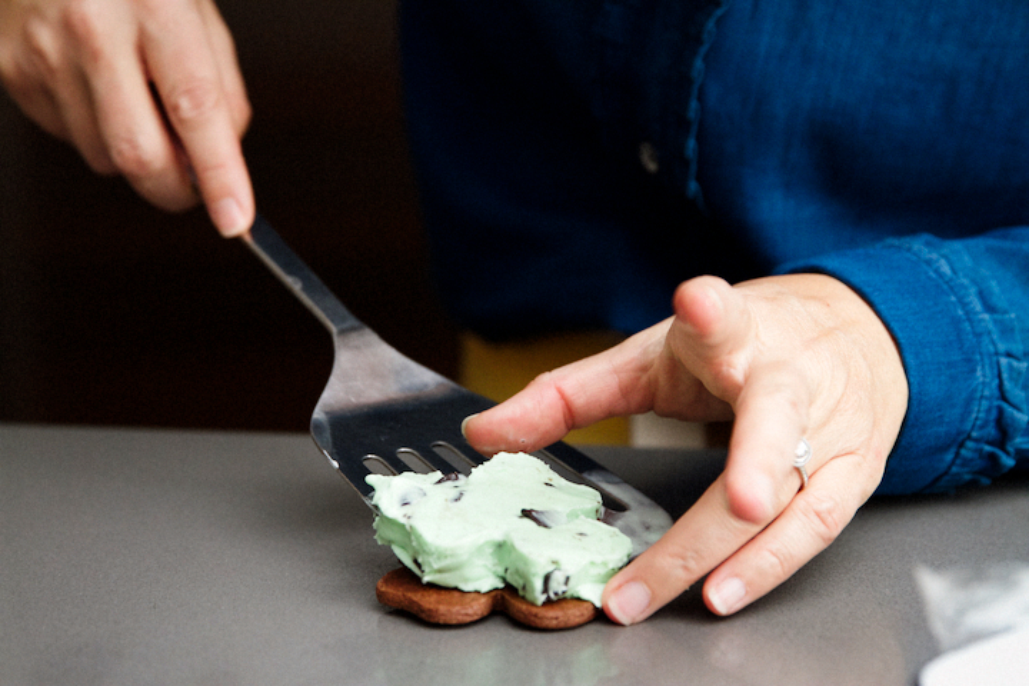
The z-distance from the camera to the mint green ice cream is 0.400 m.
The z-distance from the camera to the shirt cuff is 0.464 m.
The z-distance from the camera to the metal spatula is 0.482 m.
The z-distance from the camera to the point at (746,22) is 0.549 m.
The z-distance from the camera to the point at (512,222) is 0.693 m.
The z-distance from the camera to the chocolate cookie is 0.393 m.
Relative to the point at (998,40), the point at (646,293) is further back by 0.122 m.
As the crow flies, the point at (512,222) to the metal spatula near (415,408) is 0.228 m.
